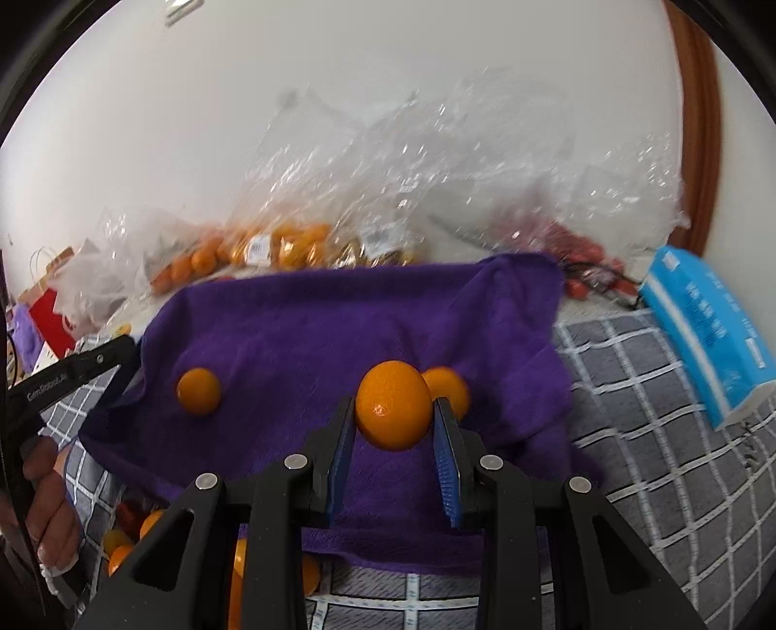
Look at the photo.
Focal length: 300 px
> Between the purple towel near <289, 344> and the orange near <392, 399>, which is at greater depth?
the purple towel
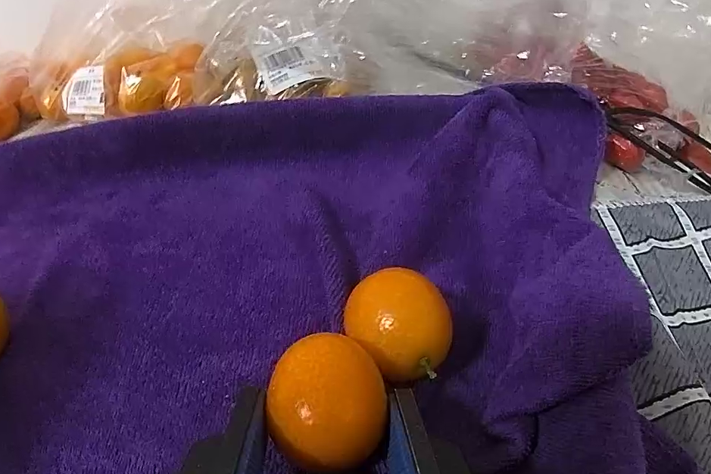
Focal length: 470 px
> Between the orange near <327, 409> and the purple towel near <159, 255>, which is at greater depth?
the purple towel
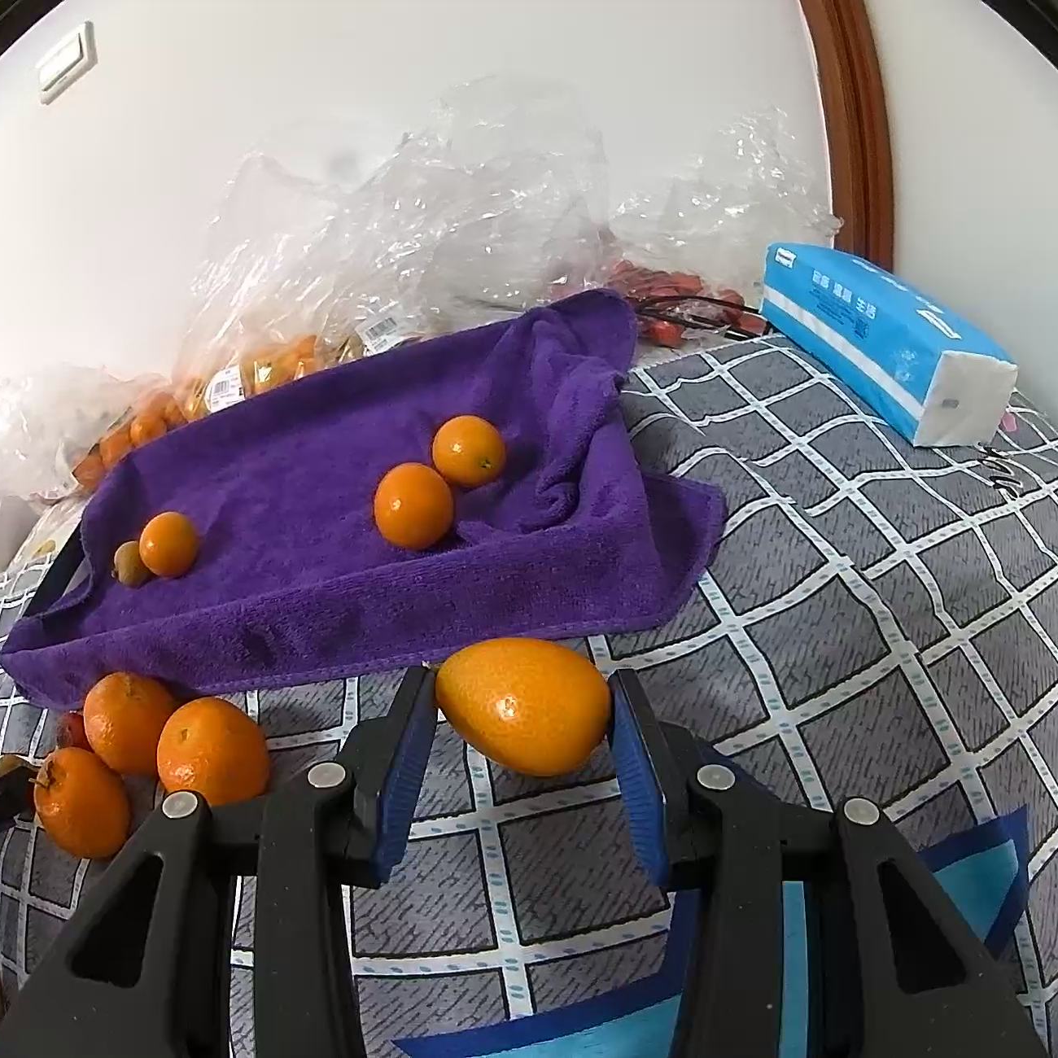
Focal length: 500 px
> Between the purple towel near <573, 545> and the smaller orange near <170, 541>, which is at greater depth?
the smaller orange
